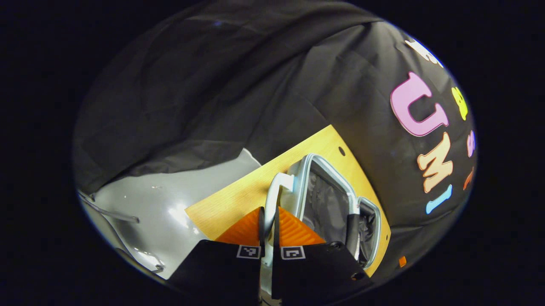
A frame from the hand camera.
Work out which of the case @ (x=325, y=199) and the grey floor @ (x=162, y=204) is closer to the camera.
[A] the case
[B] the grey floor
[A]
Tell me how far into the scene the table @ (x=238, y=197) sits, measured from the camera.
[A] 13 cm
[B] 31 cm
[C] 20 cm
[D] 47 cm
[C]
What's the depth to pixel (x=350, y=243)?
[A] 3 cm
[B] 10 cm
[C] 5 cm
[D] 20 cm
[D]
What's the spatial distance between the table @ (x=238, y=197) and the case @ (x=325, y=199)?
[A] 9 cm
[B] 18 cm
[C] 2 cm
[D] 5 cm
[B]
